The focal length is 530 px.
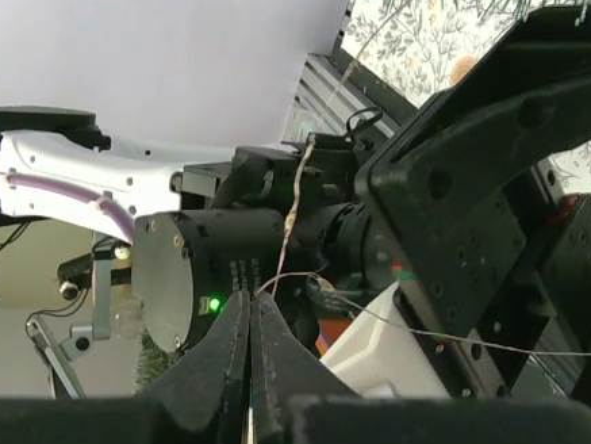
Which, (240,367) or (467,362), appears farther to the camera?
(467,362)

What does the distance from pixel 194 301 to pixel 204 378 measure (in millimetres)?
104

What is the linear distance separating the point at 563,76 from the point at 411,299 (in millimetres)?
83

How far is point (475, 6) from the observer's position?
0.53 meters

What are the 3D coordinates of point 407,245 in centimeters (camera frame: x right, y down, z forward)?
(3.1, 0.7, 14.8)

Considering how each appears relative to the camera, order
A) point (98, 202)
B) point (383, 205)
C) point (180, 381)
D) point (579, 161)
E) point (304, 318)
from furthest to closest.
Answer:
1. point (579, 161)
2. point (98, 202)
3. point (304, 318)
4. point (383, 205)
5. point (180, 381)

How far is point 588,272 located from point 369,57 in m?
0.55

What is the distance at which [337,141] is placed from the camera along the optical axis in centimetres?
58.8

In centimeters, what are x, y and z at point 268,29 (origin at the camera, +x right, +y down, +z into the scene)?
(-4.2, -29.3, 80.8)

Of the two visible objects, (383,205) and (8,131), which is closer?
(383,205)

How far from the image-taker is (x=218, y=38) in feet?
2.58

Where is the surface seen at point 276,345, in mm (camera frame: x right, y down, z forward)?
(-4, 23, 97)

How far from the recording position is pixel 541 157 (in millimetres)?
148

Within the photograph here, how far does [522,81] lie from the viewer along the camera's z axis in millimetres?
175

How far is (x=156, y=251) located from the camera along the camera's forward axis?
0.667 ft

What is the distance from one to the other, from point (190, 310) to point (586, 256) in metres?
0.15

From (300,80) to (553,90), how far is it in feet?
2.50

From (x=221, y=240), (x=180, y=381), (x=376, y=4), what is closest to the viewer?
(x=180, y=381)

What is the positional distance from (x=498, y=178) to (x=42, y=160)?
31.8 centimetres

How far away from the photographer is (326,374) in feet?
0.28

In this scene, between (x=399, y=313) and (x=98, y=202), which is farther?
(x=98, y=202)

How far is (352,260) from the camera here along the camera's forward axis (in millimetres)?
213

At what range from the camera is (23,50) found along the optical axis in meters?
0.70
